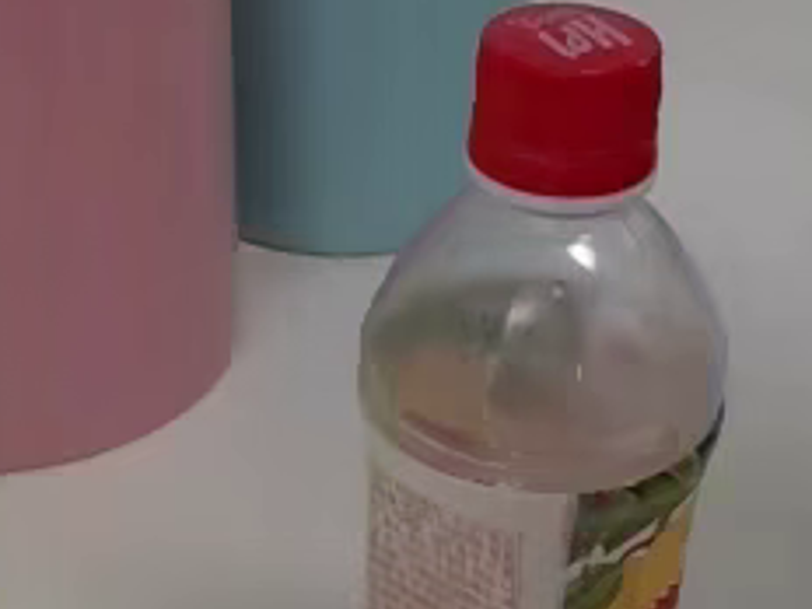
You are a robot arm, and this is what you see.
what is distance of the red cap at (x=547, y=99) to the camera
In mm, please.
213 mm
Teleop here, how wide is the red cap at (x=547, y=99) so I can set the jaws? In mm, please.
29 mm
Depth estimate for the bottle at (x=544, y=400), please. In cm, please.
22.6 cm
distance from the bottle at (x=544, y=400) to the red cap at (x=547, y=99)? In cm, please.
5.0 cm
